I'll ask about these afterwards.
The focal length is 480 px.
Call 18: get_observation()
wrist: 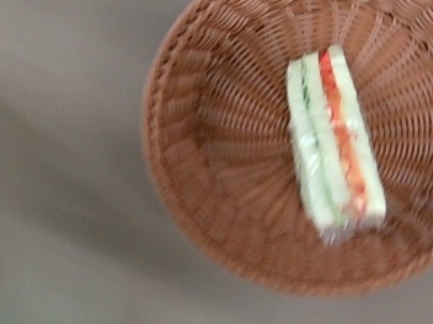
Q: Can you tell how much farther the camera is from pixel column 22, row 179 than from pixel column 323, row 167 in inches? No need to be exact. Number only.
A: 7
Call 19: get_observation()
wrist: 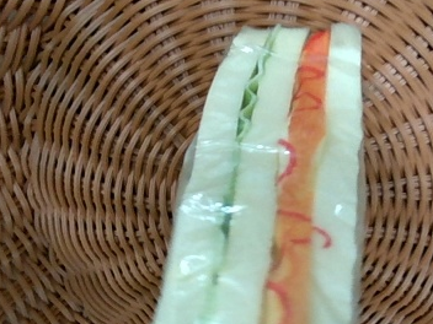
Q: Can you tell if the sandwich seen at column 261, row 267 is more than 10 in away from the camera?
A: no
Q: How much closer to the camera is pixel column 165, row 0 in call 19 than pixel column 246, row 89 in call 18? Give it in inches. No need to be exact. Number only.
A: 9
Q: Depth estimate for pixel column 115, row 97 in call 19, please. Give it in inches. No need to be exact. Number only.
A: 8
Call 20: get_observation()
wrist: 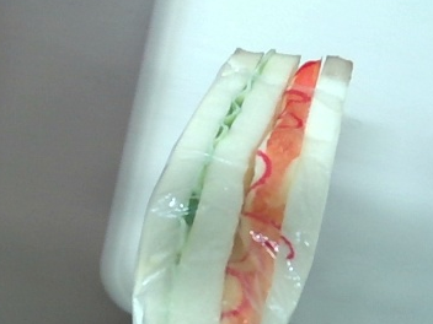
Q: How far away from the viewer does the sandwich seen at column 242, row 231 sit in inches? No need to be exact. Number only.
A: 5
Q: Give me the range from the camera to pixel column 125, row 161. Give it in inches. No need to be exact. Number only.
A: 12
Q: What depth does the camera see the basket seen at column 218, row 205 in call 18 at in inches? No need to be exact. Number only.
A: 18
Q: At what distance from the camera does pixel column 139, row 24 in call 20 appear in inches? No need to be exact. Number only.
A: 12
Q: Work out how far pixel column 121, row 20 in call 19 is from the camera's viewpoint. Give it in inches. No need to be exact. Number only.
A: 8
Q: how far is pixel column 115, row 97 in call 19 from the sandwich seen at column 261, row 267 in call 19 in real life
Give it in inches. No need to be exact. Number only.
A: 5
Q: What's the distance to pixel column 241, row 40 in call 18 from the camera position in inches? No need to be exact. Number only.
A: 16
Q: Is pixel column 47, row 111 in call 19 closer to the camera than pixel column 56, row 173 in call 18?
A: yes
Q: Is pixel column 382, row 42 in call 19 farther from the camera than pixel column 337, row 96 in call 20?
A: yes
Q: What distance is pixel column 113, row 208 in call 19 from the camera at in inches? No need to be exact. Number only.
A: 9
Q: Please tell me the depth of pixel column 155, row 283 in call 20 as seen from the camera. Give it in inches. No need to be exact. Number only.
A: 5
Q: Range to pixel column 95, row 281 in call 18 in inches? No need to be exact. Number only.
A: 22
